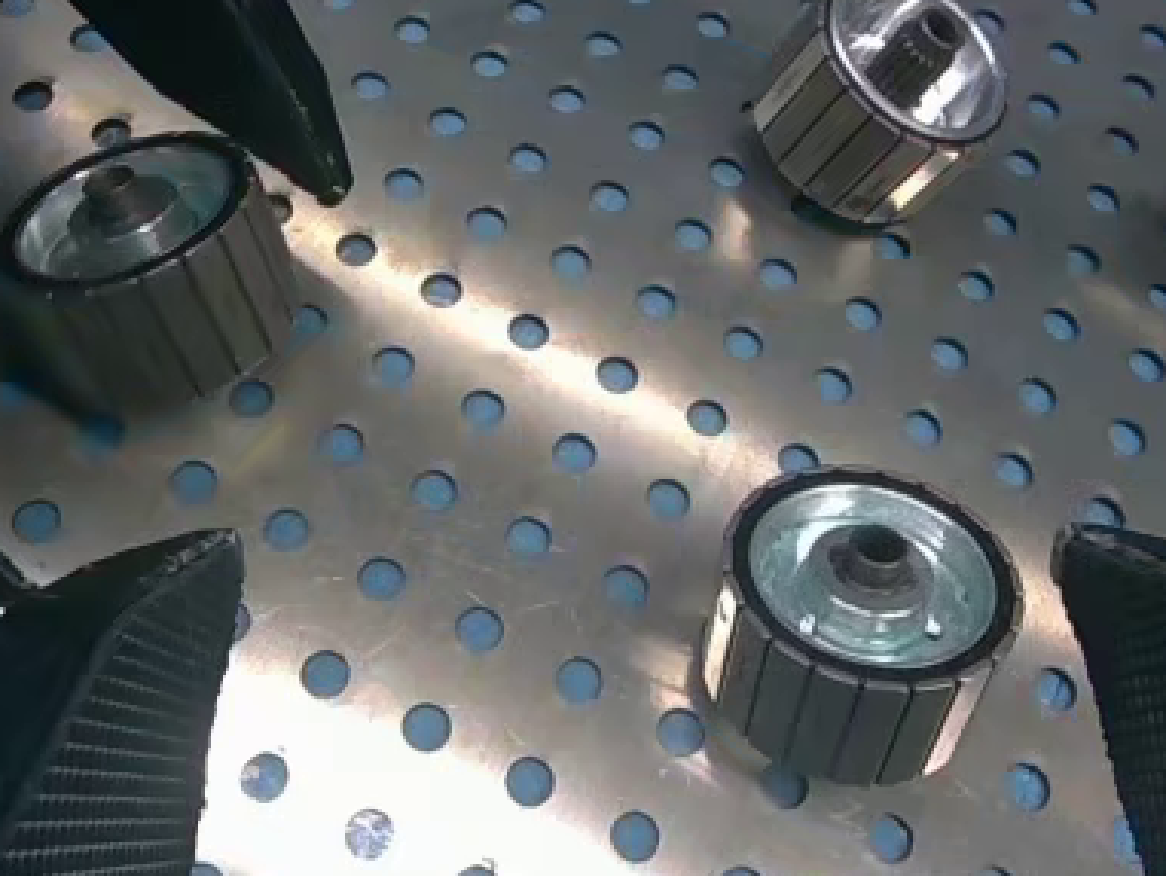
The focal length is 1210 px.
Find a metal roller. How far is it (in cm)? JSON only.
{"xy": [871, 605], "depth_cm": 15.2}
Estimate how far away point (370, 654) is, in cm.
17.2
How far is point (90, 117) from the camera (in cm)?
20.8
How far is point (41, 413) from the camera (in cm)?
18.3
